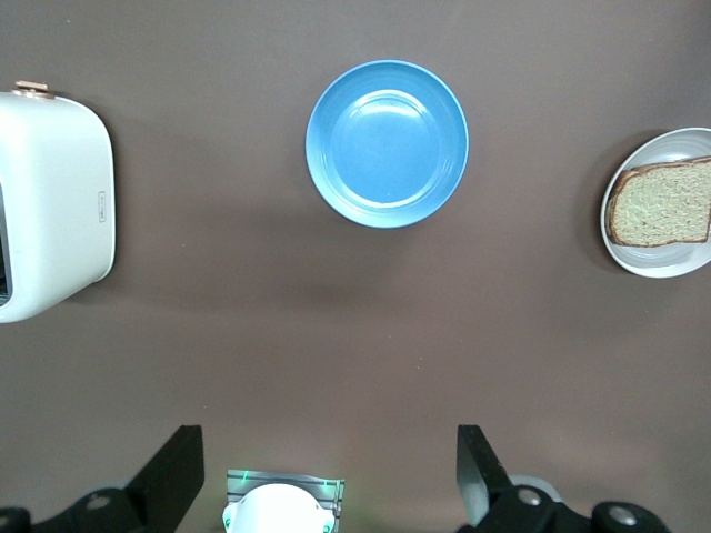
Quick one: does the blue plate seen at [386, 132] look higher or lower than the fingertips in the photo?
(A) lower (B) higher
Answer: B
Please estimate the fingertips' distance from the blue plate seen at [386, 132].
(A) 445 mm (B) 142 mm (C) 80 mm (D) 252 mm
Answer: A
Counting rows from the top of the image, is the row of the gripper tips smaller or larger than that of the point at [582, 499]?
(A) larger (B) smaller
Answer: B
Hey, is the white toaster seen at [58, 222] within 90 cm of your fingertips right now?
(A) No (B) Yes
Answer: B
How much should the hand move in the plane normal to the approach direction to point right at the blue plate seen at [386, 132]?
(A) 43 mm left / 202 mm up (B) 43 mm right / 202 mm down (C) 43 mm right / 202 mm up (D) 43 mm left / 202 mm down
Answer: C
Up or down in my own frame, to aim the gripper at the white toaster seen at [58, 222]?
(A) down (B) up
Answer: B
